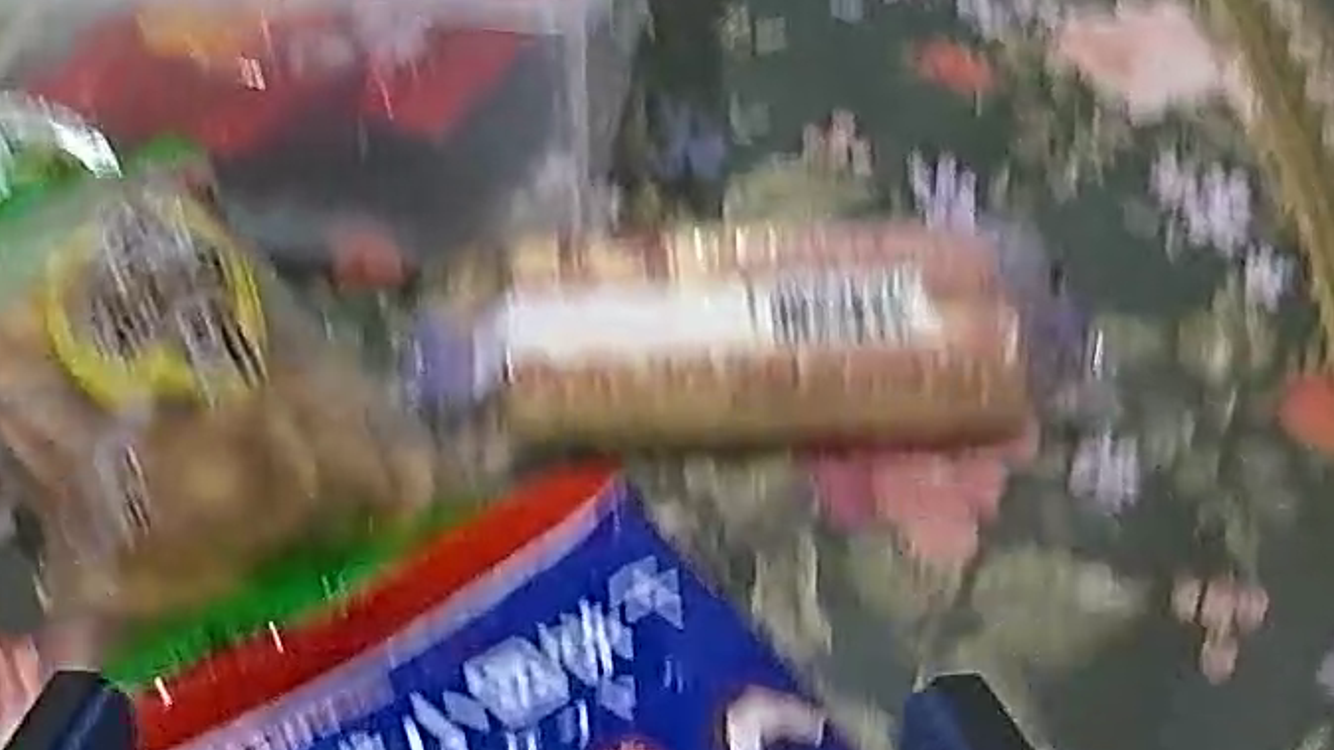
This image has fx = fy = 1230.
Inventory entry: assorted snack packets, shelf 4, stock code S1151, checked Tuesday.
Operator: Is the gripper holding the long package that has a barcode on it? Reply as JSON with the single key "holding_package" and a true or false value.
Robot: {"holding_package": false}
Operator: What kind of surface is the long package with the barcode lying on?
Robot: It is lying on a dark surface with a floral pattern.
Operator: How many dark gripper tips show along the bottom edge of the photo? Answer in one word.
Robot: Two
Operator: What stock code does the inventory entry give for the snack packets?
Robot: S1151
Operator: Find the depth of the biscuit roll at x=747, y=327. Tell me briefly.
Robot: It's roughly 21 cm from the lens.
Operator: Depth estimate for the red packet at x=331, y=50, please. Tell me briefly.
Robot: Estimated at 21 cm.
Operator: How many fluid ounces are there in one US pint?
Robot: 16 fluid ounces
